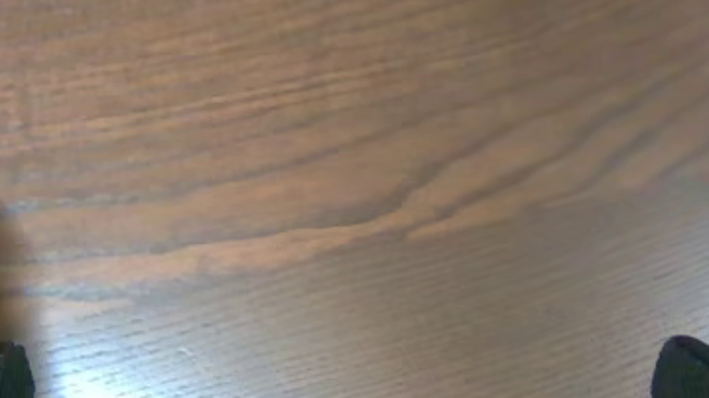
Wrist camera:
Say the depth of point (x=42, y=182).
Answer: In camera coordinates, point (x=42, y=182) has a depth of 29.2cm.
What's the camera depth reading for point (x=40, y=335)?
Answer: The photo places point (x=40, y=335) at a depth of 29.7cm.
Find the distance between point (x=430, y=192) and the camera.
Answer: The estimated depth of point (x=430, y=192) from the camera is 33.1cm.
